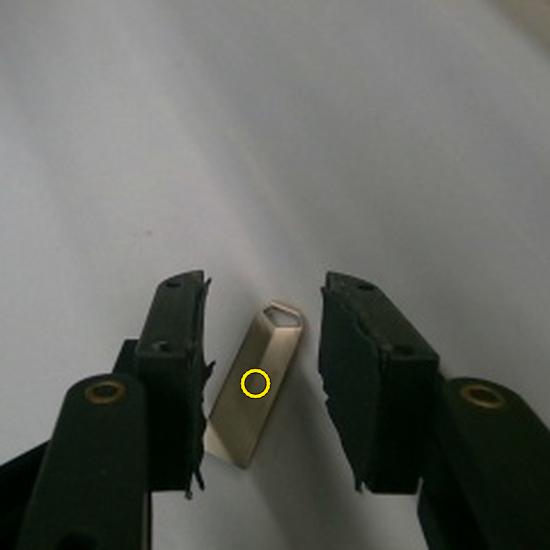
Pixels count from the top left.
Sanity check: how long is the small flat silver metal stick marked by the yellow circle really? Approx. 3.8 cm.
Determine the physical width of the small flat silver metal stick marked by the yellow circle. Approx. 1.2 cm.
